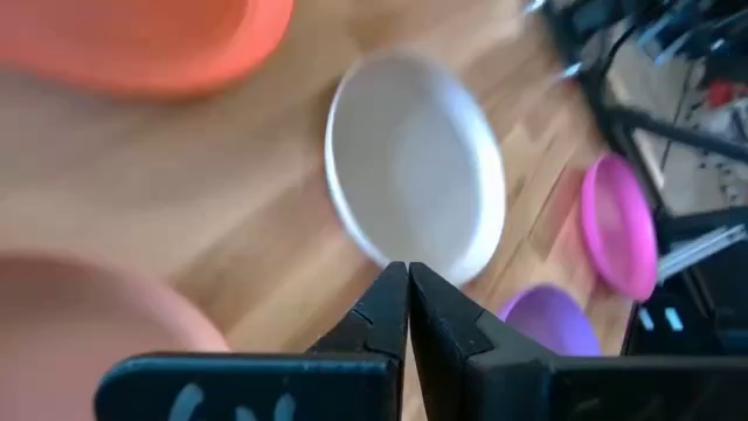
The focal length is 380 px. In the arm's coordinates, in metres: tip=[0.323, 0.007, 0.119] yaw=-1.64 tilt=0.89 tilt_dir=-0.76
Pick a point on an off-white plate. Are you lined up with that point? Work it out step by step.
Off-white plate: at (414, 167)
Spot straight below the gripper: (250, 302)
Error right in the image: about 0.122 m
Error up in the image: about 0.110 m
Image right, in the arm's axes = (cos(yaw), sin(yaw)) = (cos(-1.64), sin(-1.64)) = (-0.069, -0.998)
Image up, in the arm's axes = (-sin(yaw), cos(yaw)) = (0.998, -0.069)
Move = error right * image right + error up * image up = 0.122 * (-0.069, -0.998) + 0.110 * (0.998, -0.069) = (0.101, -0.129) m
Target = tip + move = (0.323, 0.007) + (0.101, -0.129) = (0.424, -0.122) m
Distance to move = sqrt(0.101^2 + (-0.129)^2) = 0.164 m
Lined up (within 0.02 m)? 0.164 >= 0.02, so no
